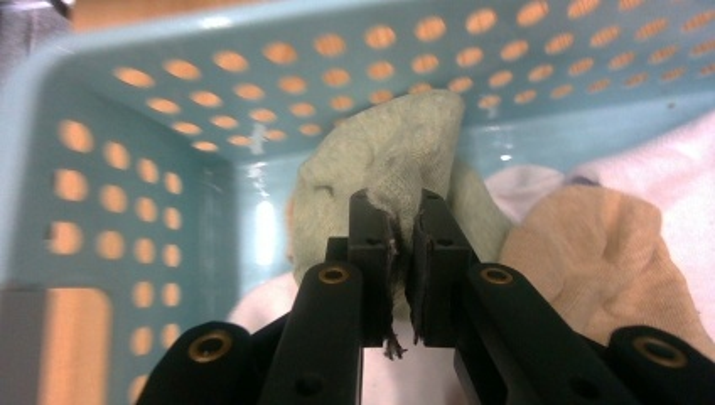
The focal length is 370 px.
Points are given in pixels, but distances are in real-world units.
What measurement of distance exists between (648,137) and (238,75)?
0.579 feet

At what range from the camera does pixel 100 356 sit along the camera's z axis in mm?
105

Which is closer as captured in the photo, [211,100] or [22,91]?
[22,91]

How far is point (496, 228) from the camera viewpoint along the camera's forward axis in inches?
4.33

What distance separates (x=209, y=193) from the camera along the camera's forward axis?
16.8 cm

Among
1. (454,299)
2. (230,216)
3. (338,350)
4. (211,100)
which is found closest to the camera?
(338,350)

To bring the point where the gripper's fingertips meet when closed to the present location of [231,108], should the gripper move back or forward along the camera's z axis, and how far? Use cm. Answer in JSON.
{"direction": "forward", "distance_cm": 2.0}

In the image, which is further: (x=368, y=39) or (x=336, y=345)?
(x=368, y=39)

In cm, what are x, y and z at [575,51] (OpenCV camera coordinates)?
(7.6, -5.2, 12.6)

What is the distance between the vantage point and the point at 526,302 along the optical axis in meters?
0.063

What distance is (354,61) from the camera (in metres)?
0.117

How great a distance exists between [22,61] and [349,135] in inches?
3.63

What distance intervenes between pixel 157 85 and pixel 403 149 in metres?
0.080

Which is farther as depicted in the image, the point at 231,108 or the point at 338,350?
the point at 231,108

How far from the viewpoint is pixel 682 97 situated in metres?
0.165

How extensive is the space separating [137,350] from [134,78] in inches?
3.40

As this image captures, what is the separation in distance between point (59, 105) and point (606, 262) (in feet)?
0.528

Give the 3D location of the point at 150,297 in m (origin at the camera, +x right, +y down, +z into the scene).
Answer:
(-0.073, 0.034, 0.128)

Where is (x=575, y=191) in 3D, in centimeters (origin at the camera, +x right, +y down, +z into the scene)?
(7.2, -0.3, 11.9)

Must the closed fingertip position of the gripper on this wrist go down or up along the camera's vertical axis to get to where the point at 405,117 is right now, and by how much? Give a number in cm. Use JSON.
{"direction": "up", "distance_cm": 3.4}

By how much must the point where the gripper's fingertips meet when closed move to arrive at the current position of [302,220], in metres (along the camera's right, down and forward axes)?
(-0.027, 0.000, 0.012)

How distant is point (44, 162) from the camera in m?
0.096

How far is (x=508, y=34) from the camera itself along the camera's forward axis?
0.375 ft

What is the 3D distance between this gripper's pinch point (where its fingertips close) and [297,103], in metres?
0.057

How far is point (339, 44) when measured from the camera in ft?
0.360

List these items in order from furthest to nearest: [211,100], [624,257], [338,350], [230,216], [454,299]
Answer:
[230,216], [211,100], [624,257], [454,299], [338,350]

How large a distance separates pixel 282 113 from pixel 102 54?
0.190 feet
